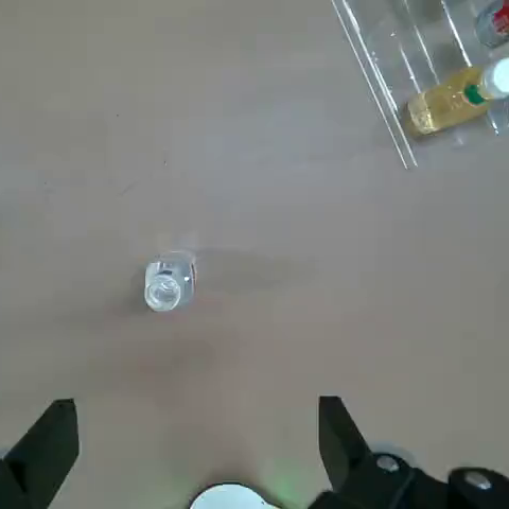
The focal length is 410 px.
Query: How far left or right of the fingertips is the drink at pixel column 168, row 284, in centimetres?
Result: My estimate is 6.0 cm left.
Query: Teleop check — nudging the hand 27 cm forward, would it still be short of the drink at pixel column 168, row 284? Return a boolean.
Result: True
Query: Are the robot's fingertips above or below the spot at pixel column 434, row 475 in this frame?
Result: The robot's fingertips appear above the spot at pixel column 434, row 475 in the frame.
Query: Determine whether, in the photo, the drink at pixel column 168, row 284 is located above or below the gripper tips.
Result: In the photo, the drink at pixel column 168, row 284 is above the gripper tips.
